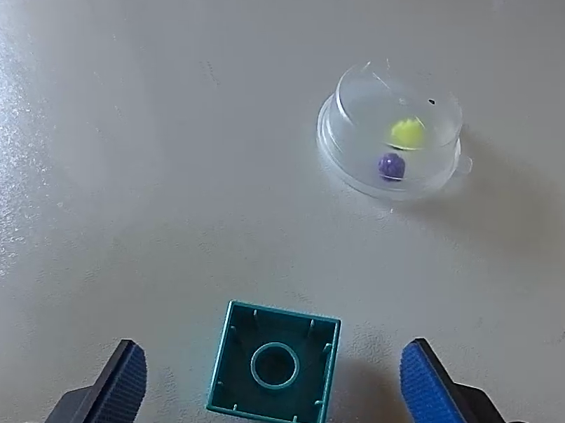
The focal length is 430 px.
### teleop here, will the teal hollow toy block fit between the pads at 20 millimeters open? Write 1 for yes and 0 for no.
0

### The teal hollow toy block at (275, 364) and the white round table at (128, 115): distance?
The distance is about 130 millimeters.

